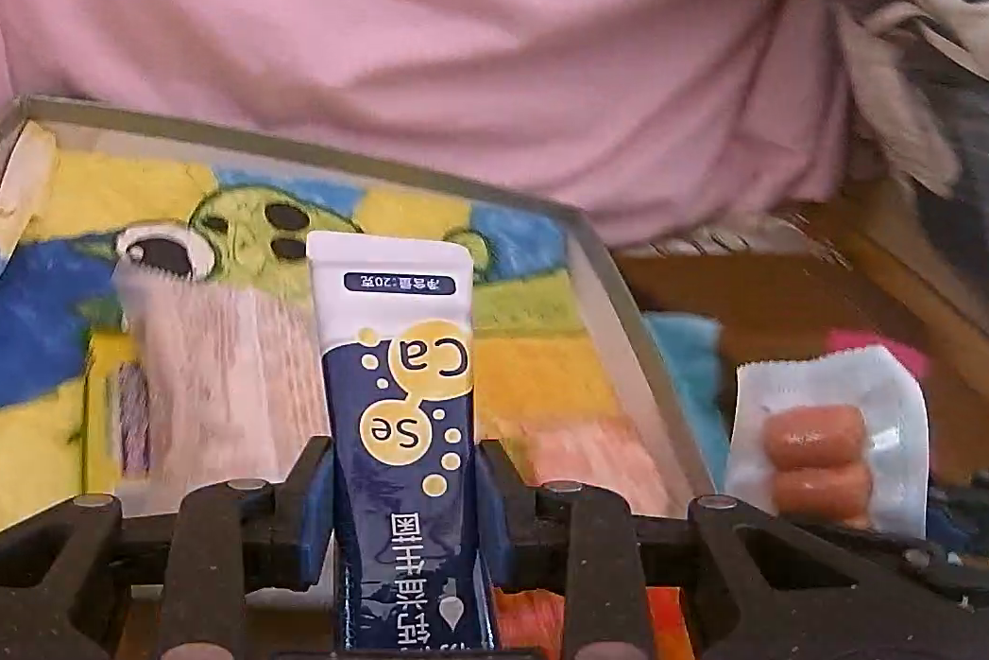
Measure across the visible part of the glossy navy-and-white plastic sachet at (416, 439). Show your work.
True size ≈ 3.1 cm
Opposite edges: (333, 444), (475, 436)
Size in the image = sqrt((475 - 333)^2 + (444 - 436)^2) = 142 px
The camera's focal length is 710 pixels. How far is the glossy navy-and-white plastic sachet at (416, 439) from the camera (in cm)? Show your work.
Distance from the camera = focal length * true size / size in the image = 710 * 3.1 / 142 = 15.5 cm
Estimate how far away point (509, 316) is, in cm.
40.1
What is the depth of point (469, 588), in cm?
13.5
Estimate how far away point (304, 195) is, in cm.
39.9
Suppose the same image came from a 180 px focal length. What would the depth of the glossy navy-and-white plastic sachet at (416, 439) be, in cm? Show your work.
Distance from the camera = focal length * true size / size in the image = 180 * 3.1 / 142 = 3.9 cm
